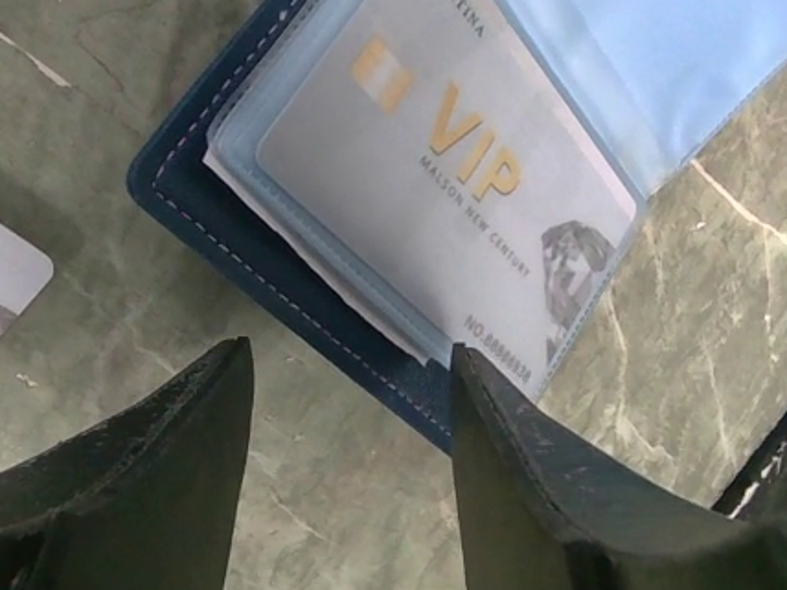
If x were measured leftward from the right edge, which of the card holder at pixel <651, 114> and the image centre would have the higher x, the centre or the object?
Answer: the centre
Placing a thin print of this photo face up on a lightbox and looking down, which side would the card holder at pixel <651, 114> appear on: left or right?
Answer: right
